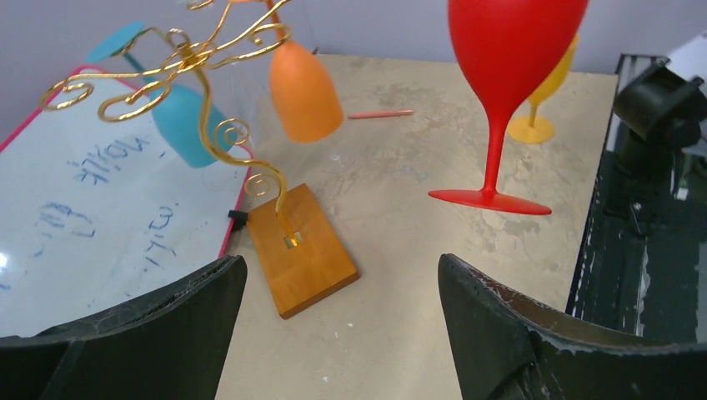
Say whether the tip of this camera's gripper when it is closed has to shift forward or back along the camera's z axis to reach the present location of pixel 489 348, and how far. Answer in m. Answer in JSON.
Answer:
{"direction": "back", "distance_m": 0.056}

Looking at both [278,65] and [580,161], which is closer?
[278,65]

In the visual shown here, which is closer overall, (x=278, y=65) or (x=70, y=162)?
(x=278, y=65)

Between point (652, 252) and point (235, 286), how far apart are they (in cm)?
50.2

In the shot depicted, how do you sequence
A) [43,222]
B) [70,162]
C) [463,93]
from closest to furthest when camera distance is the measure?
1. [43,222]
2. [70,162]
3. [463,93]

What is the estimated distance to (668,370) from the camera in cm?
4.4

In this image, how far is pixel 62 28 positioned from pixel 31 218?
0.989 ft

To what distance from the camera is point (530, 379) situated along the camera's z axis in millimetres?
71

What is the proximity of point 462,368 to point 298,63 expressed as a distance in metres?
0.36

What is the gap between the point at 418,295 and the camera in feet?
1.55

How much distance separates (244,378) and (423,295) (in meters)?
0.25

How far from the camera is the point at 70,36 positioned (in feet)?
1.76

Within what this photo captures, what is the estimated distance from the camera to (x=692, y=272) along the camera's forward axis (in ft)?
1.33

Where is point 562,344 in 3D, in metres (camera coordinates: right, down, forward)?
(0.035, 0.024, 0.061)

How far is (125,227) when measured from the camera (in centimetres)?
48.5

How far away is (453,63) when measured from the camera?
0.80m

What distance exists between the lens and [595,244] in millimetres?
458

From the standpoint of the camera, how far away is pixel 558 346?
6.2 centimetres

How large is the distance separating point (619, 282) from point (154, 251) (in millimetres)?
599

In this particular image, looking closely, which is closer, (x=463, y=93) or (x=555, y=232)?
(x=555, y=232)

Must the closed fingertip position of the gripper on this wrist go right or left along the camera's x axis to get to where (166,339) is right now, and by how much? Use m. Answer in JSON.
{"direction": "left", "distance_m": 0.039}

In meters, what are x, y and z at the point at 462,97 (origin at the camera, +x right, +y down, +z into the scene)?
(0.208, -0.214, 0.719)

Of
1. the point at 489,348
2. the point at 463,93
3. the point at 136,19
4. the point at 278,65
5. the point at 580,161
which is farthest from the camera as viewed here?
the point at 463,93

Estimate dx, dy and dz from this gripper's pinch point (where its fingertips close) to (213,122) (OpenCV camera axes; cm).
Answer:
(-15.5, -11.5, 24.9)

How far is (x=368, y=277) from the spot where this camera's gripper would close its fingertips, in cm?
36.7

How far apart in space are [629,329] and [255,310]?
46.1 cm

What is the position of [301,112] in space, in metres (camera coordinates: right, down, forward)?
(-0.066, -0.105, 0.413)
